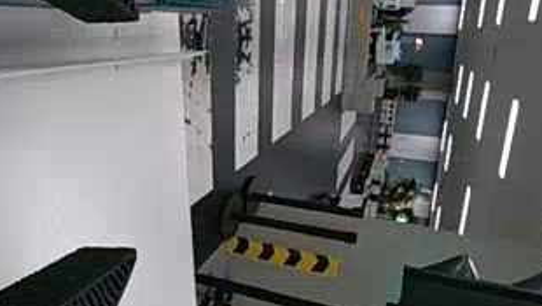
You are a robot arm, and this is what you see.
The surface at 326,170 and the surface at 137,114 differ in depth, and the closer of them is the surface at 137,114.
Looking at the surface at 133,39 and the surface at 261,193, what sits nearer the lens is the surface at 133,39.
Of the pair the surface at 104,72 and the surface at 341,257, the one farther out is the surface at 341,257.
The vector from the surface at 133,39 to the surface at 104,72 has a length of 0.07 m.
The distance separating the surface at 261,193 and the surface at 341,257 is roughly 0.82 m.
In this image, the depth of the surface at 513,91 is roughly 5.81 m.
